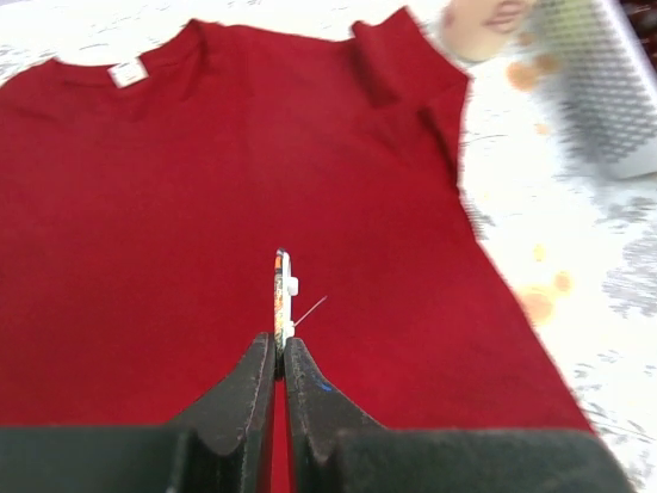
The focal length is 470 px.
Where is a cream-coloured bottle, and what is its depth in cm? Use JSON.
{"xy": [477, 26], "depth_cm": 47.3}
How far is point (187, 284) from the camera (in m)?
0.406
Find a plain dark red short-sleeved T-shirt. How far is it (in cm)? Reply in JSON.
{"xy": [100, 226], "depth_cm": 40.7}
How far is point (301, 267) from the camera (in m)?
0.426
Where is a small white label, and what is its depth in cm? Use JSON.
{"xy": [128, 72], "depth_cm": 44.6}
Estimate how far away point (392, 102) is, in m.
0.468
